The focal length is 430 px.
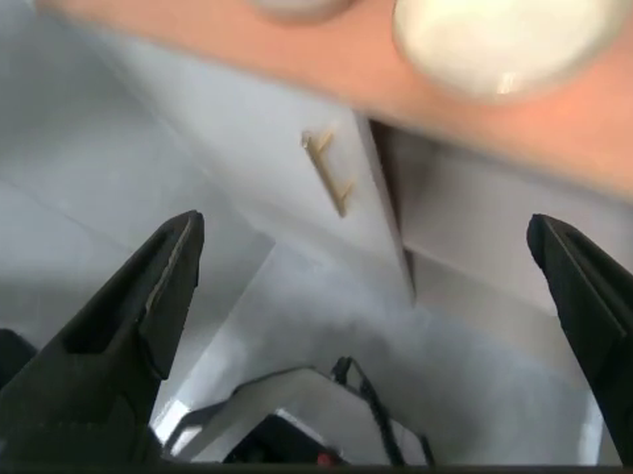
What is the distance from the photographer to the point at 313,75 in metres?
0.357

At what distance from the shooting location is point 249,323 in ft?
3.804

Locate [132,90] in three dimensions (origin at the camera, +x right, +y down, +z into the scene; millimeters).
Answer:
(-261, -210, 631)

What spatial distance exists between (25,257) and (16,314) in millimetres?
99

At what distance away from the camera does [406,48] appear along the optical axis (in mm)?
323

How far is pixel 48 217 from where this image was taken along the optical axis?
63.3 cm

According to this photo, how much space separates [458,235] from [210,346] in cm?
78.7

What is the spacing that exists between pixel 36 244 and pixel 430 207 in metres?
0.586

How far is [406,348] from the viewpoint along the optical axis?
0.977 meters

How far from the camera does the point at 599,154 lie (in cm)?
25.6

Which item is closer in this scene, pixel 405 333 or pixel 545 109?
pixel 545 109

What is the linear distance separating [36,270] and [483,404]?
84.1 centimetres

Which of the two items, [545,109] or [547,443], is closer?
[545,109]

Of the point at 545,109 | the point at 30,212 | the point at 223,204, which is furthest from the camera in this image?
the point at 223,204

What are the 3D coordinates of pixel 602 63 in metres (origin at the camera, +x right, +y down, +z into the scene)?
(0.199, -0.120, 0.289)

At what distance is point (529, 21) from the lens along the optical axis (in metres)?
0.300

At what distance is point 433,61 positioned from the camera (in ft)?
1.022

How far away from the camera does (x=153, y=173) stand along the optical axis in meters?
0.734

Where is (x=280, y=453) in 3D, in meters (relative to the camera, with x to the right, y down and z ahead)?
(-0.063, 0.389, 0.779)

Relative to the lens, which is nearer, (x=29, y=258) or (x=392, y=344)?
(x=29, y=258)

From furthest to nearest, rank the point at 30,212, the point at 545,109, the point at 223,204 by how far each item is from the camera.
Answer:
the point at 223,204, the point at 30,212, the point at 545,109

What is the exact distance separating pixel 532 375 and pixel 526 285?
1.235ft

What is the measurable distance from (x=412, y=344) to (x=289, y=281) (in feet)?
1.180
